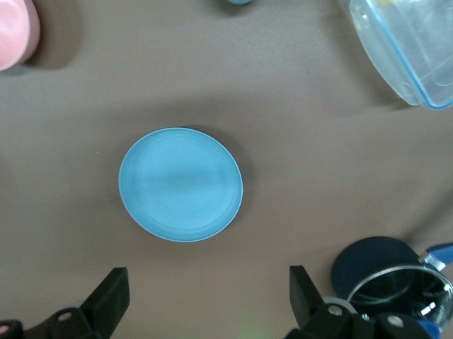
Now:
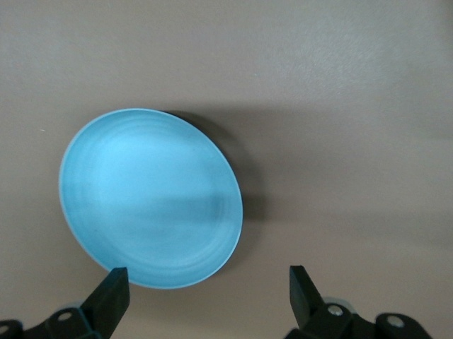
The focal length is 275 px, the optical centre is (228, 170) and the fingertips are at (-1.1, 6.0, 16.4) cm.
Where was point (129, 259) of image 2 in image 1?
[170, 227]
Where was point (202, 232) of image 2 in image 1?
[217, 198]
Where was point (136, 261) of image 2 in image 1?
[174, 227]
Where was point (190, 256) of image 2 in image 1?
[211, 216]
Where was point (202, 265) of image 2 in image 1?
[220, 220]
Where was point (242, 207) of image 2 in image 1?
[241, 176]
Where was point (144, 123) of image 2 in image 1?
[168, 136]
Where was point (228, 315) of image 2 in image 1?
[242, 251]
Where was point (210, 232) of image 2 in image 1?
[222, 197]
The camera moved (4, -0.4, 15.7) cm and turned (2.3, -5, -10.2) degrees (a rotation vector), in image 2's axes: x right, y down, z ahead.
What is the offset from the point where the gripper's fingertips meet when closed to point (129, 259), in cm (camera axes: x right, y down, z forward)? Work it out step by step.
Match in image 1: (170, 227)
Lens distortion: small
With the camera's turn undone = (170, 227) rotated by (-2.3, 5, 10.2) degrees = (184, 229)
Disparity in x = 184 - 129 = 55 px
Pixels from centre = 184 - 228 = -44 px
Depth = (focal length * move right - pixels from centre * move ahead) / disparity = (275 * 4 - (-44) * 15.7) / 55 = (1100 - (-690.8)) / 55 = 1790.8 / 55 = 32.6 cm
Right of the camera = (x - centre x) * depth / focal length = (129 - 228) * 32.6 / 275 = -11.7 cm
Down from the camera = (y - centre y) * depth / focal length = (259 - 170) * 32.6 / 275 = 10.6 cm
From the fingertips = (right, down, depth) - fingertips = (-11.7, 10.6, 32.6) - (-1.1, 6.0, 16.4) = (-10.6, 4.6, 16.2) cm
Would the fingertips close on that exact spot? no
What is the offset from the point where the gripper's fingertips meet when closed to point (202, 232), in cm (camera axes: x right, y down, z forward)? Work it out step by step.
Match in image 1: (217, 198)
Lens distortion: small
With the camera's turn undone = (217, 198) rotated by (-2.3, 5, 10.2) degrees = (235, 209)
Disparity in x = 235 - 202 = 33 px
Pixels from centre = 235 - 228 = 7 px
Depth = (focal length * move right - pixels from centre * move ahead) / disparity = (275 * 4 - 7 * 15.7) / 33 = (1100 - 109.9) / 33 = 990.1 / 33 = 30.0 cm
Right of the camera = (x - centre x) * depth / focal length = (202 - 228) * 30.0 / 275 = -2.8 cm
Down from the camera = (y - centre y) * depth / focal length = (232 - 170) * 30.0 / 275 = 6.8 cm
From the fingertips = (right, down, depth) - fingertips = (-2.8, 6.8, 30.0) - (-1.1, 6.0, 16.4) = (-1.7, 0.8, 13.6) cm
Would the fingertips close on that exact spot? no
